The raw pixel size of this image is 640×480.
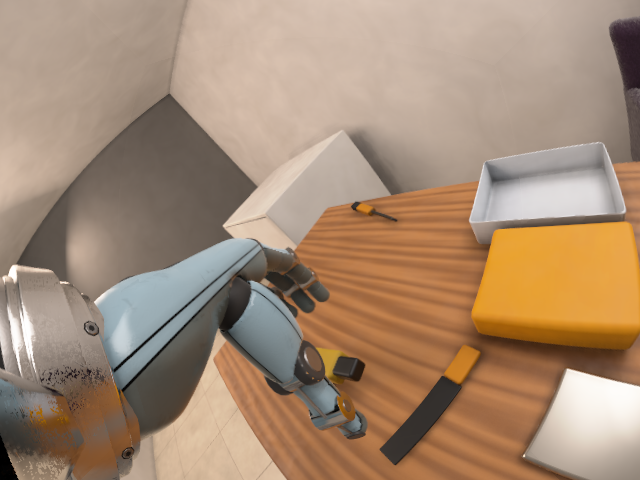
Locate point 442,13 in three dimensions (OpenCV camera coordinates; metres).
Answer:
(0.561, -1.037, 0.762)

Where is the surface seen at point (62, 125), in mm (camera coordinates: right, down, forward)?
(-2172, -966, 1236)

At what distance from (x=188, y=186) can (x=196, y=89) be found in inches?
47.16

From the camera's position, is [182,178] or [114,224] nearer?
[114,224]

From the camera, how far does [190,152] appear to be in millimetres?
2898

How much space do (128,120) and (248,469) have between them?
11.877ft

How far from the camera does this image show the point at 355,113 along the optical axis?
1.590 m

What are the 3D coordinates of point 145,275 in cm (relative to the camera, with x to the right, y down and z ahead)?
(-5.5, 1.1, 6.8)

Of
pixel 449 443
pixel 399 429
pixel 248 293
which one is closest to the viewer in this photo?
pixel 248 293

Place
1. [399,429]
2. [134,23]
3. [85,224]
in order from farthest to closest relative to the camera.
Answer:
[85,224] > [134,23] > [399,429]

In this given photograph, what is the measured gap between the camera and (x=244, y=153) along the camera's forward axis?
2893 millimetres

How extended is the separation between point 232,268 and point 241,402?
21.50 inches

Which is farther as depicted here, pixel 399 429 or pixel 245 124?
pixel 245 124

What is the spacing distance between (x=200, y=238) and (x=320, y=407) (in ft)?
10.645

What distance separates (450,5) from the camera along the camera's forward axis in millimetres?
706

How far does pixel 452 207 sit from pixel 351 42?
1.242m

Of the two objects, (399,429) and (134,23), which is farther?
(134,23)

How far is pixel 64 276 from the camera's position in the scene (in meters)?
1.965

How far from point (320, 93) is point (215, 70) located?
46.22 inches

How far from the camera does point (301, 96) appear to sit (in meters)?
1.717

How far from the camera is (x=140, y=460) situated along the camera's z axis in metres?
1.378

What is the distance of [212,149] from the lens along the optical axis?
3.061 metres

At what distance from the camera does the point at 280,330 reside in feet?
0.341
